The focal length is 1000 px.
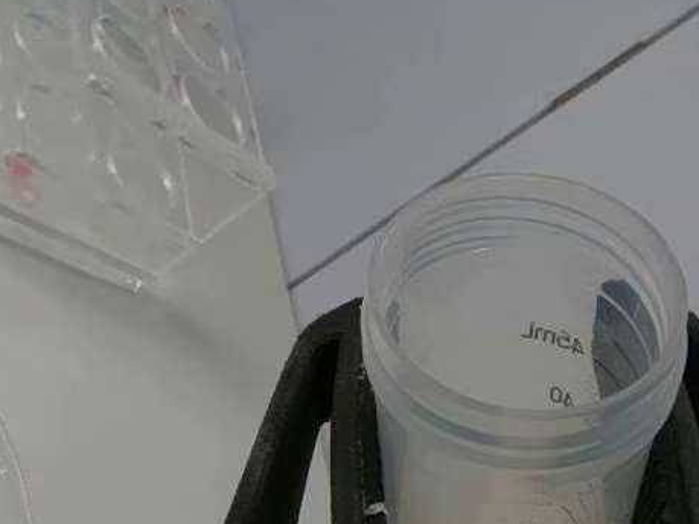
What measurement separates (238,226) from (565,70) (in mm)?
168

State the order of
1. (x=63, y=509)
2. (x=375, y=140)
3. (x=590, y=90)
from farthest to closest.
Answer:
1. (x=375, y=140)
2. (x=590, y=90)
3. (x=63, y=509)

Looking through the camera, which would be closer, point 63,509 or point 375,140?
point 63,509

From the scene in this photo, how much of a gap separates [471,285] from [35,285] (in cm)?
22.6

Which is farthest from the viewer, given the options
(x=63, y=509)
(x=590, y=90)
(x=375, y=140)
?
(x=375, y=140)

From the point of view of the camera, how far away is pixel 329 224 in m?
0.463

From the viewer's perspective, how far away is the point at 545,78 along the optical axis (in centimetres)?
40.9

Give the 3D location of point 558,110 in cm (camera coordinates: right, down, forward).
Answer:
(8.4, -5.9, 39.8)

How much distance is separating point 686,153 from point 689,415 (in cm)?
23.3

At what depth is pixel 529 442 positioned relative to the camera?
0.429 ft

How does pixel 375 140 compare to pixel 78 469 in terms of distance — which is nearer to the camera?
pixel 78 469

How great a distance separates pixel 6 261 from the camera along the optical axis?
34.4 centimetres

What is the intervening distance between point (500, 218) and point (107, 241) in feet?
0.810

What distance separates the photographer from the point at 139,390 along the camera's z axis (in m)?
0.361

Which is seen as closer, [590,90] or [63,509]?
[63,509]

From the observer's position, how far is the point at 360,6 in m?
0.502

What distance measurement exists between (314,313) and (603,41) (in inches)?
6.72

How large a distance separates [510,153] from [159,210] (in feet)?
0.466

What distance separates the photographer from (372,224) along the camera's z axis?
44.3cm

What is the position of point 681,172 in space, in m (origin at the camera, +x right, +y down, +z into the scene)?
(0.119, -0.032, 0.354)

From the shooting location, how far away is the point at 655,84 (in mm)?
374

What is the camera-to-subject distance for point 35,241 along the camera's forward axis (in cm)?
35.7

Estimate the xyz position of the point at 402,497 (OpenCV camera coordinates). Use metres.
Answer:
(0.008, 0.036, 0.148)
